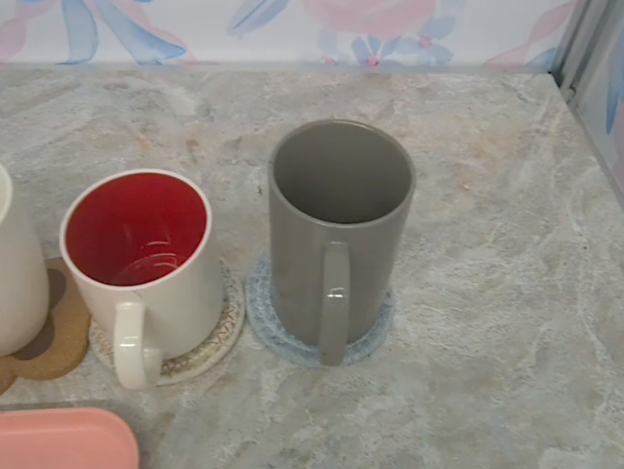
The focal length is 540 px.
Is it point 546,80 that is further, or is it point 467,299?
point 546,80

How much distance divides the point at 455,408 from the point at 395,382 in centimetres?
4.3

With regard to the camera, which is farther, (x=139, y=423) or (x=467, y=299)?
(x=467, y=299)

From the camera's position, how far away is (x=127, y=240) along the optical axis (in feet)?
1.19

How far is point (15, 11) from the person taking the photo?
54.5 cm

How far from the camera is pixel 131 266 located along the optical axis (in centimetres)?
37.1

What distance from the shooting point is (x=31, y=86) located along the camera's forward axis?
0.54 meters

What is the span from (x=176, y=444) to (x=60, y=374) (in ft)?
0.30

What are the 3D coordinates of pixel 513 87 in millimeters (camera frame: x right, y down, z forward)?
(210, -141, 577)

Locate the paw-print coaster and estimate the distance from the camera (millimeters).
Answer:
(18, 370), 349 millimeters

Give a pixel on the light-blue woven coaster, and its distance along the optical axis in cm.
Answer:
(369, 338), 37.8 cm

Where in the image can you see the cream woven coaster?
[213, 338]

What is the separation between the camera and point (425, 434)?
1.112 ft

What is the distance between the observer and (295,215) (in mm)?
287

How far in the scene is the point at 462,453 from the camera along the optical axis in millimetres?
333

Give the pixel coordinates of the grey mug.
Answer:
(341, 213)

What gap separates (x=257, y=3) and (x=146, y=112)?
151 millimetres

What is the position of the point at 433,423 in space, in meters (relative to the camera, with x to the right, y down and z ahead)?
(0.079, 0.115, 0.344)

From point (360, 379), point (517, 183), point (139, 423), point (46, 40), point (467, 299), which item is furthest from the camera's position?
point (46, 40)

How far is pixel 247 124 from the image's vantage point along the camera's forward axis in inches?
20.48

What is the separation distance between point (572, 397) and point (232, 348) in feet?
0.77

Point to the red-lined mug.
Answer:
(151,271)
